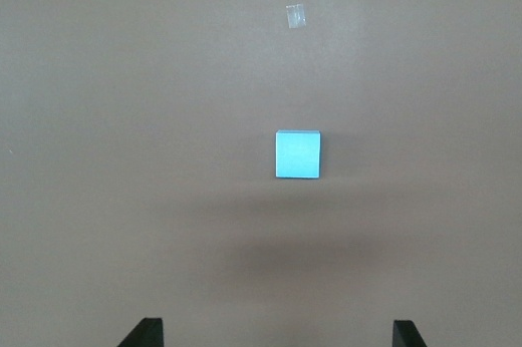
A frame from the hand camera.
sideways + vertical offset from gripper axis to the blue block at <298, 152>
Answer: Go 0.2 centimetres right and 6.8 centimetres up.
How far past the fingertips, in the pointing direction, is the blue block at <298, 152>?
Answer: The blue block at <298, 152> is 37.5 centimetres ahead.
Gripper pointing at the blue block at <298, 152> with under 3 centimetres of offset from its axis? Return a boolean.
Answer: False
